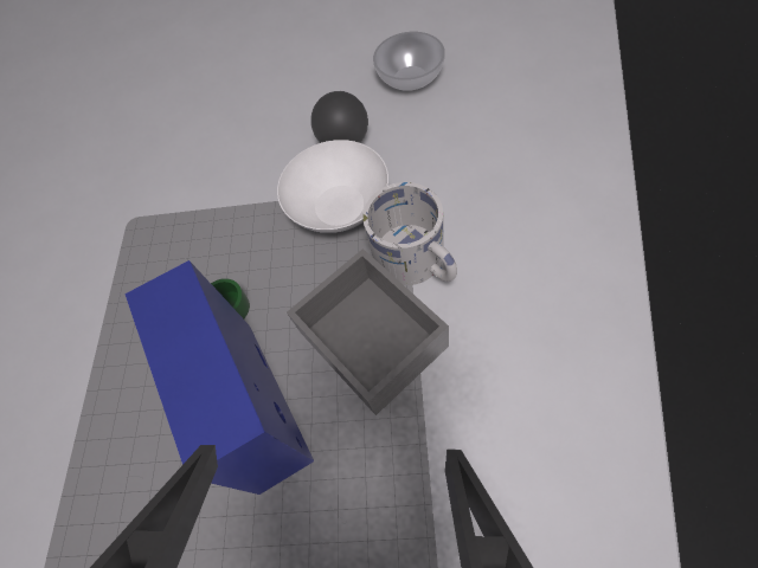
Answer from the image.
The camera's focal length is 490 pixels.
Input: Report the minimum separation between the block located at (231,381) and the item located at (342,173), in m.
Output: about 0.105 m
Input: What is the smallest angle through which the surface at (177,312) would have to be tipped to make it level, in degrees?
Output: about 0°
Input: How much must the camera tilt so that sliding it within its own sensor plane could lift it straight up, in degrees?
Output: about 62°
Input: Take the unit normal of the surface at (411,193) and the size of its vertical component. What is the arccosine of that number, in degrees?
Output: about 90°
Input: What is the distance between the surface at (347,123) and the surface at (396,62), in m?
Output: about 0.157 m
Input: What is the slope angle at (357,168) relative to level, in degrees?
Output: about 47°
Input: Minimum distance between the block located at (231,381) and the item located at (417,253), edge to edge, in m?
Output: about 0.138 m
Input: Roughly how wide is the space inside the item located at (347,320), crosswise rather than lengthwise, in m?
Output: about 0.080 m
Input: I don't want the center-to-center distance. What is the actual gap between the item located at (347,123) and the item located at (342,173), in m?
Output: about 0.005 m
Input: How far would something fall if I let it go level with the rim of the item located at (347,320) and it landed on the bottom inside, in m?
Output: about 0.044 m
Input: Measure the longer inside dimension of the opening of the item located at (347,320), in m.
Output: about 0.099 m
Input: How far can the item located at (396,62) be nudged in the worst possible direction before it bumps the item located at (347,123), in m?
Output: about 0.050 m
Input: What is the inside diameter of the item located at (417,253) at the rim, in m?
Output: about 0.064 m
